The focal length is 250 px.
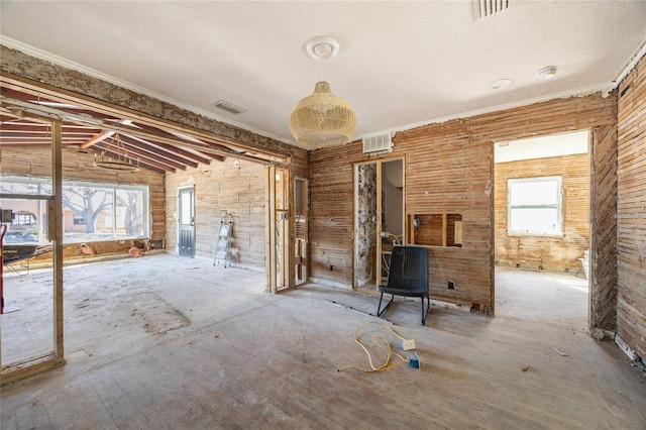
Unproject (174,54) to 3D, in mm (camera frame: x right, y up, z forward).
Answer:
(-1276, 1380, 2184)

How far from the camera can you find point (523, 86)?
278 cm

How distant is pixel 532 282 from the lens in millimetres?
5082

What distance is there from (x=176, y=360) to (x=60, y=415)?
77cm

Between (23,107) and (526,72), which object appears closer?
(23,107)

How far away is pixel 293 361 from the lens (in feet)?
7.72

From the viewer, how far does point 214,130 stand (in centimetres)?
359

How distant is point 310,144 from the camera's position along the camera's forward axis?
2.38 m

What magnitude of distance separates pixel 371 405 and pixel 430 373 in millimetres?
665

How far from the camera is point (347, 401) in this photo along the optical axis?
186cm

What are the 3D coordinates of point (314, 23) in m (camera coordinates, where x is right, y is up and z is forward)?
(-0.06, 1.37, 1.83)

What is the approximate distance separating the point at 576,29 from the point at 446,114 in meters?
1.68

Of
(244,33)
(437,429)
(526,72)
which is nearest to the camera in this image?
(437,429)

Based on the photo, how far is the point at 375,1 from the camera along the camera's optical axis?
64.6 inches

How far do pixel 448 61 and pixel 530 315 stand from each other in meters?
3.38

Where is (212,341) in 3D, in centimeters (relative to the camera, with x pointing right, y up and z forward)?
(-119, -136, 273)

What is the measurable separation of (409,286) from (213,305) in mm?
2897

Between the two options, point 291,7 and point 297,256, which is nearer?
point 291,7

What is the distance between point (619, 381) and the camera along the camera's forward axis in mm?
2053

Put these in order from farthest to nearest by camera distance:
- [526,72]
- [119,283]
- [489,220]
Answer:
[119,283] > [489,220] > [526,72]

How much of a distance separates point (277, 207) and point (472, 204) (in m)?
3.32

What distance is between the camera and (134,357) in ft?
7.92

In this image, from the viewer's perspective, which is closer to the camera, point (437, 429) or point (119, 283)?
point (437, 429)
